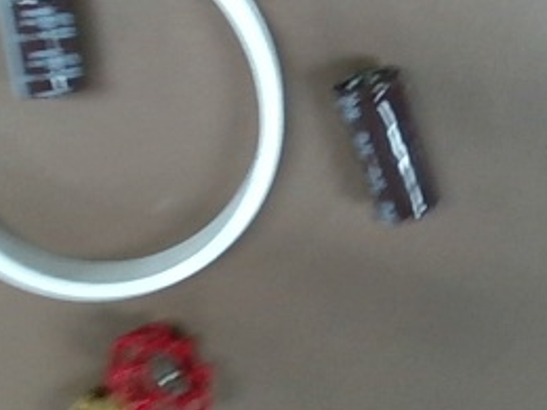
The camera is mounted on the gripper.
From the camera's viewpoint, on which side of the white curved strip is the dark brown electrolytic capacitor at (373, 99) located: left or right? Right
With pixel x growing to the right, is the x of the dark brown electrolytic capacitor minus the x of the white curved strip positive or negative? Positive
